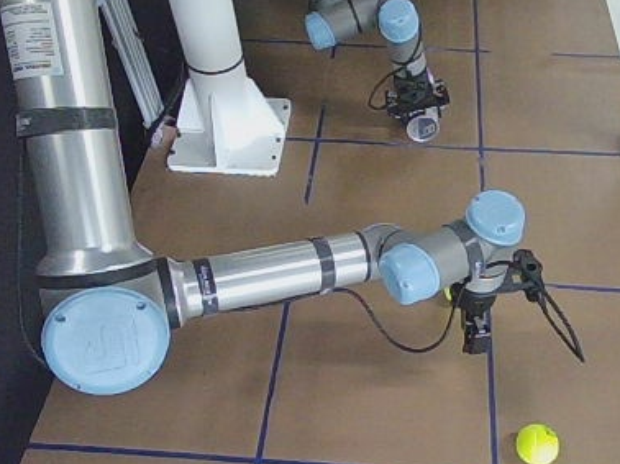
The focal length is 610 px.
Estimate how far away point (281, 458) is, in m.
1.024
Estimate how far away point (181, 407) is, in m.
1.077
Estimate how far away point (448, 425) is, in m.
1.058
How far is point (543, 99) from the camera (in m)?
1.572
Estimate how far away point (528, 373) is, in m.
1.118
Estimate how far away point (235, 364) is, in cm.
112.2
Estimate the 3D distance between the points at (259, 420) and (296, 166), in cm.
63.5
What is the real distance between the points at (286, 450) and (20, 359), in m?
0.566
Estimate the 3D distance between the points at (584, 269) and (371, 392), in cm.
52.2
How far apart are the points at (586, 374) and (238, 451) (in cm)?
63.9
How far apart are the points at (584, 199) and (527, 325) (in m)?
0.384
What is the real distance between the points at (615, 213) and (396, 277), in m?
0.785
